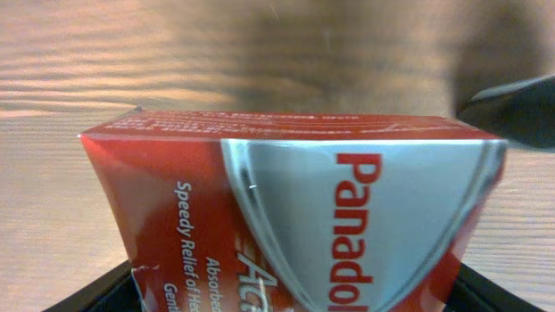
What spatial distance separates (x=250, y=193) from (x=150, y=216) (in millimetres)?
23

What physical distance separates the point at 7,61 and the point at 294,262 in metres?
0.312

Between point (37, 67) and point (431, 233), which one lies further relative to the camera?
point (37, 67)

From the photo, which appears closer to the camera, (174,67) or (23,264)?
(174,67)

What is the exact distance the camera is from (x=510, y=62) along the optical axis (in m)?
0.175

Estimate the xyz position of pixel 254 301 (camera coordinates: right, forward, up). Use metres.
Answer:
(-0.005, 0.066, -0.034)

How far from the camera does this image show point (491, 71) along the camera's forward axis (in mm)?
177

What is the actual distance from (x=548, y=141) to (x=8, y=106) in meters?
0.368

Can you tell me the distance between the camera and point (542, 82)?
117mm

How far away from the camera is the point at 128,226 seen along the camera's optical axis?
63 mm

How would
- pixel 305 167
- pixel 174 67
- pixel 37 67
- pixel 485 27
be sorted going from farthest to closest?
1. pixel 37 67
2. pixel 174 67
3. pixel 485 27
4. pixel 305 167

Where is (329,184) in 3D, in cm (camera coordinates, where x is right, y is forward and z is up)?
(1.0, 5.4, -0.5)

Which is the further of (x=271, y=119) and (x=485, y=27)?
(x=485, y=27)

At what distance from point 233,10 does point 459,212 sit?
200 mm

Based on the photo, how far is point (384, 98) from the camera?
0.191 metres

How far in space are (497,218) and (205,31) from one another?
23.6cm

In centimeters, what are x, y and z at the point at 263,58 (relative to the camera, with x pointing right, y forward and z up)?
(-1.0, 20.4, 6.9)

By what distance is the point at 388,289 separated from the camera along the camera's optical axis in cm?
6.3

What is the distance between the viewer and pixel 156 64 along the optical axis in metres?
0.220

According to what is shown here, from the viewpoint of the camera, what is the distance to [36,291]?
0.256 meters

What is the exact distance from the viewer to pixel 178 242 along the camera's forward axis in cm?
6.3

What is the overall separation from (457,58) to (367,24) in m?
0.061

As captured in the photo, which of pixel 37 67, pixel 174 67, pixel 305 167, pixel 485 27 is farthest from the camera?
pixel 37 67
